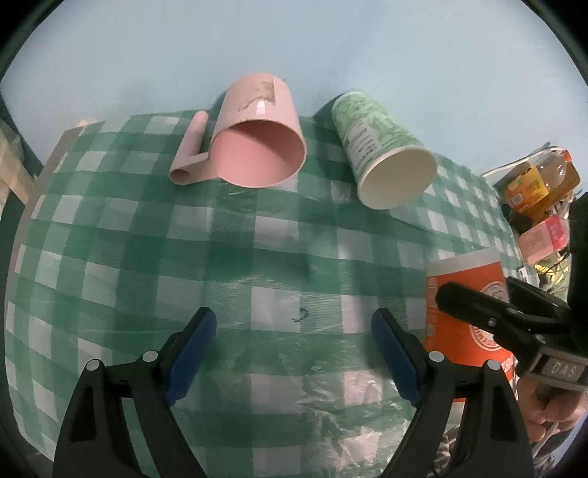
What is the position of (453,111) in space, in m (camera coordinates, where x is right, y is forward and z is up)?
(0.239, 0.224, 0.203)

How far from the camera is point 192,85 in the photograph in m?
0.183

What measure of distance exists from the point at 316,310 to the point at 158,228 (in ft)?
0.440

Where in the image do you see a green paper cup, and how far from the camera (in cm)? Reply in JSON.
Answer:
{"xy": [382, 147], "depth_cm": 15.7}

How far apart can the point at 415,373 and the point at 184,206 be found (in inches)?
7.13

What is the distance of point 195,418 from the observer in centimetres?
10.6

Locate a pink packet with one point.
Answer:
(544, 235)

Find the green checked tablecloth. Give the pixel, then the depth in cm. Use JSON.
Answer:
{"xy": [147, 239], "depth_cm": 14.4}

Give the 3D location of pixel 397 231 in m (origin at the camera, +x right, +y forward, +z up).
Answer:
(0.107, 0.213, 0.016)

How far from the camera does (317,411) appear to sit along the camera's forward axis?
0.129 metres

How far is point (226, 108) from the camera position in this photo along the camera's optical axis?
0.469ft

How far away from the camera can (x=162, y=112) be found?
19.8 cm

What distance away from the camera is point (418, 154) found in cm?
16.9

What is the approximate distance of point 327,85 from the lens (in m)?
0.209

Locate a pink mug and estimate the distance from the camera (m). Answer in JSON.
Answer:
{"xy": [254, 136], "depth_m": 0.199}

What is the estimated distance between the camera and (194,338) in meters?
0.085

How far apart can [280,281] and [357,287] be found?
63mm

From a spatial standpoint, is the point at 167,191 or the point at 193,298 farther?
the point at 167,191

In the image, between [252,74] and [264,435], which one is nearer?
[264,435]

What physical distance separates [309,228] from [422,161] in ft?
0.411

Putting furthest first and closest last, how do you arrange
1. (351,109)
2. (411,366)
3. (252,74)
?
1. (351,109)
2. (252,74)
3. (411,366)
